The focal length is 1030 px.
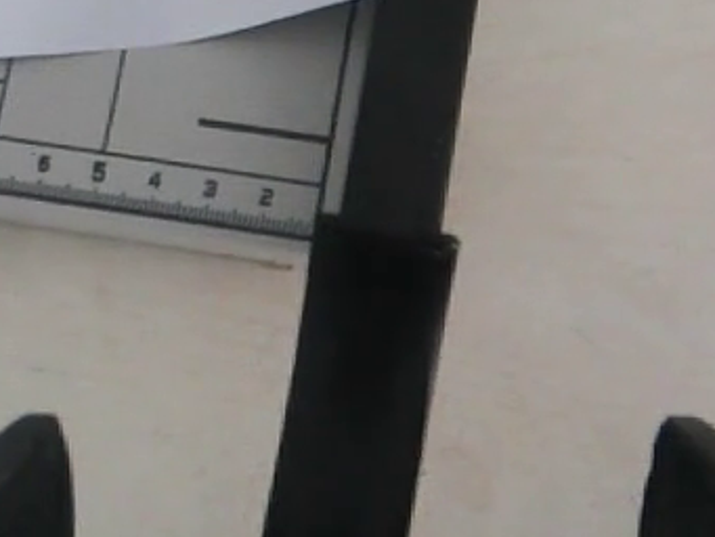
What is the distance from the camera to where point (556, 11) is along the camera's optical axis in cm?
21.7

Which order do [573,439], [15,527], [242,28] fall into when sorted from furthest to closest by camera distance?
[573,439], [242,28], [15,527]

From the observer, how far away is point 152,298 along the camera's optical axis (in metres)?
0.217

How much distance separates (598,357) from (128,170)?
9.9cm

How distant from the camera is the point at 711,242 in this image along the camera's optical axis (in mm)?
210

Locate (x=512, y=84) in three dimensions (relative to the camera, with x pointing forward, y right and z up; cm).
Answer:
(21.6, 3.3, 3.9)

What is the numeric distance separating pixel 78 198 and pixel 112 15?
3.3 cm

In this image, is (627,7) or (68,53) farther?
(627,7)

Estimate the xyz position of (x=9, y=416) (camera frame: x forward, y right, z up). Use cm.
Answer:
(21.7, -7.2, -3.0)

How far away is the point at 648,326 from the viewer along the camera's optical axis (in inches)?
8.26

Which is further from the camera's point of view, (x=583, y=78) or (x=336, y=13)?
(x=583, y=78)

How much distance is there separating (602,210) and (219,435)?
91 mm

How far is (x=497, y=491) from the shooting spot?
0.209m

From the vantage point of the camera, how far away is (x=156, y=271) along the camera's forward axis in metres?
0.218

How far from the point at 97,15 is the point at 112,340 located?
6.9 centimetres

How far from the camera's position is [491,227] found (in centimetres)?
21.4

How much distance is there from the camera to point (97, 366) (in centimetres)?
21.7

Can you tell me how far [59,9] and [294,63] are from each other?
44 millimetres

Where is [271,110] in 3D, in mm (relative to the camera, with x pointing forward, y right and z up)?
(180, -15, 28)

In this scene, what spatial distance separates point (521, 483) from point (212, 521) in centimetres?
6.2

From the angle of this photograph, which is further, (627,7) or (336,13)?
(627,7)

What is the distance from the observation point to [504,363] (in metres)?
0.211

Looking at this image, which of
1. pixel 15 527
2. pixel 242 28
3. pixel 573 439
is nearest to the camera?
pixel 15 527
